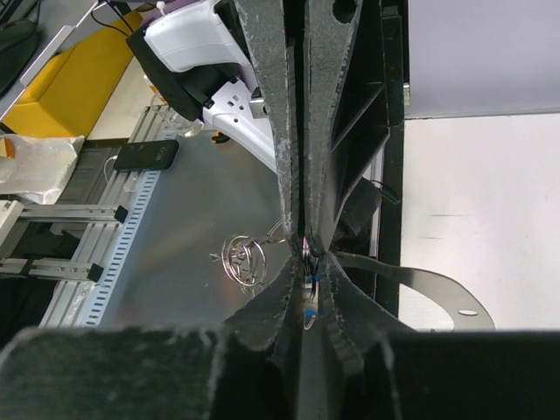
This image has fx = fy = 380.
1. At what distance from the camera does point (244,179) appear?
74.3 cm
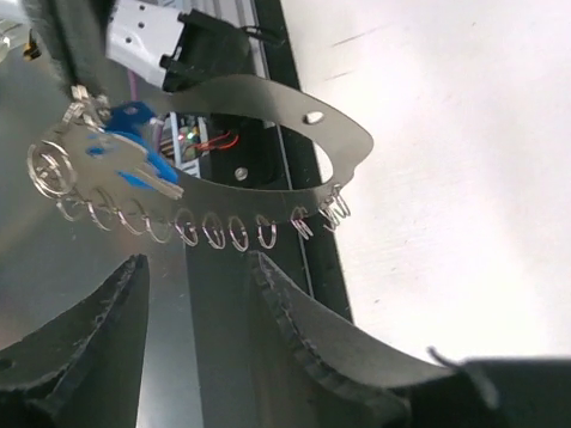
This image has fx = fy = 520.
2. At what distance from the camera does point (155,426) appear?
52.6 cm
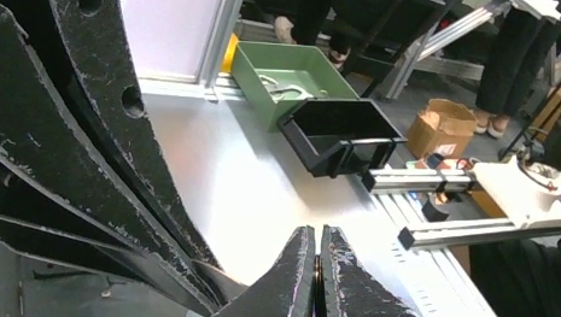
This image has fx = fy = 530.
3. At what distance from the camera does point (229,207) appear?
71.5 cm
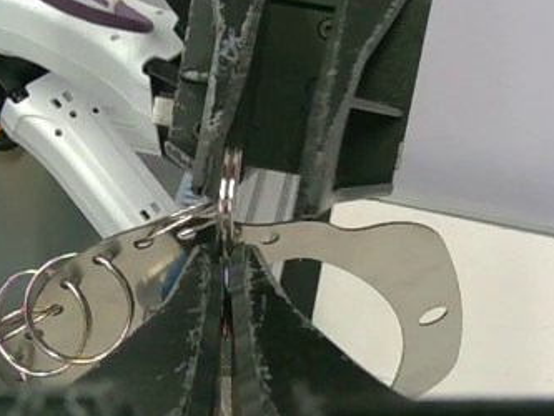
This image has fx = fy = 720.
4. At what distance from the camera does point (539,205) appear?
81.9 cm
